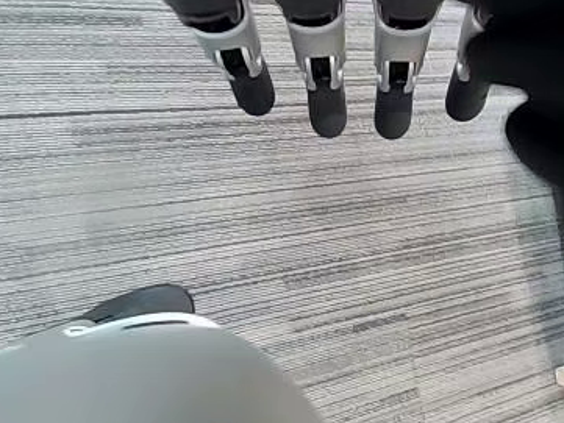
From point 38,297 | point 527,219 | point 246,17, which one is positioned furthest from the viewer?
point 527,219

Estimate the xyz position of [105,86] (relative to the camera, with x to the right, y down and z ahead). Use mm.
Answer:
(-191, -139, 574)

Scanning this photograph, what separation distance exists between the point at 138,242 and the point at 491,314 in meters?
0.46

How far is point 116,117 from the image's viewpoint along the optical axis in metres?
0.57

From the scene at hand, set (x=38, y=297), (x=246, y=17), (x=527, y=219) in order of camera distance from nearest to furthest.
(x=246, y=17) < (x=38, y=297) < (x=527, y=219)

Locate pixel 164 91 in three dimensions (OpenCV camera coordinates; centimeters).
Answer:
(-13.2, -13.9, 58.6)

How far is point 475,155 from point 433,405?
34.6 centimetres

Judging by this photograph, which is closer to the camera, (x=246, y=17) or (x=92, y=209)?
(x=246, y=17)

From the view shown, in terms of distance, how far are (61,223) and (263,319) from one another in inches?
9.25

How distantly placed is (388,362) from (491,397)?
0.534ft

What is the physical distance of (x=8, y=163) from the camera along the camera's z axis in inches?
21.72

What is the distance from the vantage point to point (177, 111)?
23.07 inches

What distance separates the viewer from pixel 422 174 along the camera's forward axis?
0.64 m

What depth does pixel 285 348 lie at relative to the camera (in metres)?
0.59

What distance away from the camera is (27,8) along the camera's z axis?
0.57 m

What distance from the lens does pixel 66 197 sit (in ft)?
1.83

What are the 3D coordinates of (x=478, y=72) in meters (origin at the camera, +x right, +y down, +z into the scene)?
(0.030, -0.021, 0.069)

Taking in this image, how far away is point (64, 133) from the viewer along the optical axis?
0.56m

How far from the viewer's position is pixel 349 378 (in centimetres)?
59.8

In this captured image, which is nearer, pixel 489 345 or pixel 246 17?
pixel 246 17

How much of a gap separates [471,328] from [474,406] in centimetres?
10.2
